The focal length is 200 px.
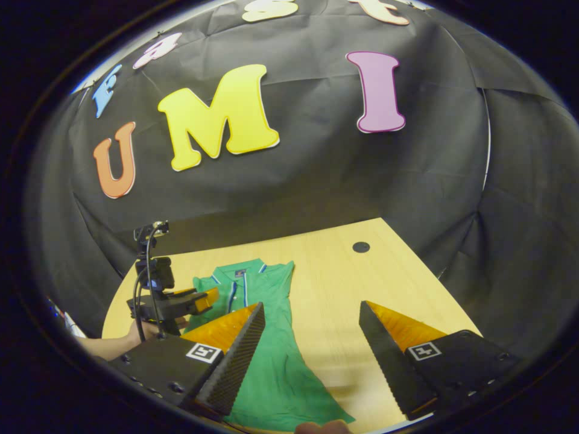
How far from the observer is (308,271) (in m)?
0.531

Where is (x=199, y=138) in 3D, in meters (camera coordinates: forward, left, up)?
(0.481, 0.271, 0.258)

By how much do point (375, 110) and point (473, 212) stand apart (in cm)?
56.5

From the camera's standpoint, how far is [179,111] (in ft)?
1.412

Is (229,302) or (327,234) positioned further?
(327,234)

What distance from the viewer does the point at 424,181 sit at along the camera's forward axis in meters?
0.540

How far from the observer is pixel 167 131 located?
461 millimetres

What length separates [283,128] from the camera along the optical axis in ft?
1.548

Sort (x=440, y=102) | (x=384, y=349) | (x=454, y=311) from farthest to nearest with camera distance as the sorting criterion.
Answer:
(x=440, y=102), (x=454, y=311), (x=384, y=349)

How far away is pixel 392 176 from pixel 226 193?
538 mm

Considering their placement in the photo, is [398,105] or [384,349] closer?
[384,349]

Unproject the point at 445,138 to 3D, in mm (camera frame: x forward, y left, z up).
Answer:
(431, -504, 308)

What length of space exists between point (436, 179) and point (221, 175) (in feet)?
2.316

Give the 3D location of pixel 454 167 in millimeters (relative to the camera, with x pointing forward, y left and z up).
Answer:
(462, -558, 202)

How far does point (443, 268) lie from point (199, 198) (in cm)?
107.4

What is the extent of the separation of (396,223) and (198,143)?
75.2 centimetres

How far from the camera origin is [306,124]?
463 millimetres

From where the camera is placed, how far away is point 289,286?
48.6cm

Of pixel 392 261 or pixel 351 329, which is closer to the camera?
pixel 351 329

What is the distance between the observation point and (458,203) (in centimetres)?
49.9

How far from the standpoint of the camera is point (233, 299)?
470 mm

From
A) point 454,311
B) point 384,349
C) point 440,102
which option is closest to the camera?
point 384,349

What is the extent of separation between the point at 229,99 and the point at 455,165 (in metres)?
0.754
